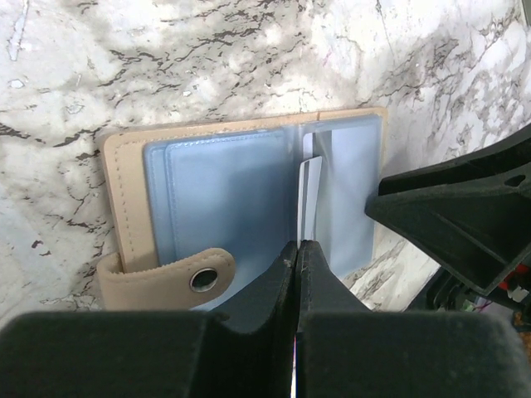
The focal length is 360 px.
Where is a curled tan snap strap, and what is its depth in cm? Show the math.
Location: (176, 286)
Endpoints: (99, 283), (233, 276)
Apparent size = √((233 − 99)² + (283 − 276)²) = 134 px
True size ≈ 4.5 cm
Distance = focal length × true size ÷ apparent size = 360 × 4.5 ÷ 134 = 12.1 cm
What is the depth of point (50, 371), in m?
0.030
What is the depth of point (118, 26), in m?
0.111
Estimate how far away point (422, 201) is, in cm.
19.7
